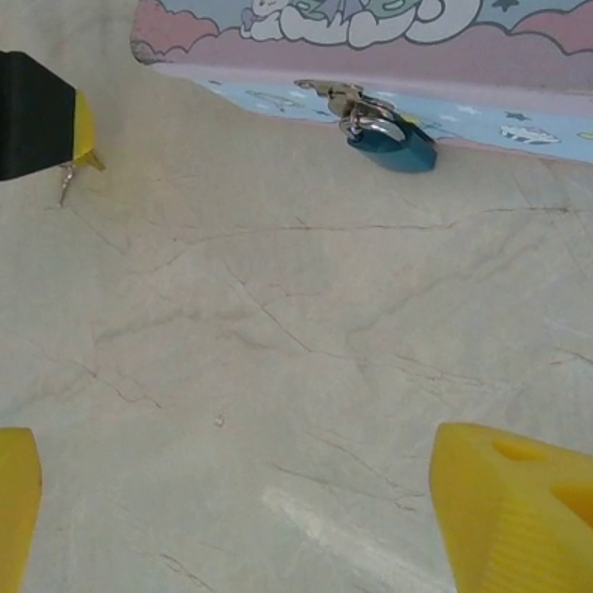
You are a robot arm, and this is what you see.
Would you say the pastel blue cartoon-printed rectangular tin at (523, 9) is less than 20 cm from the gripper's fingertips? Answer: yes
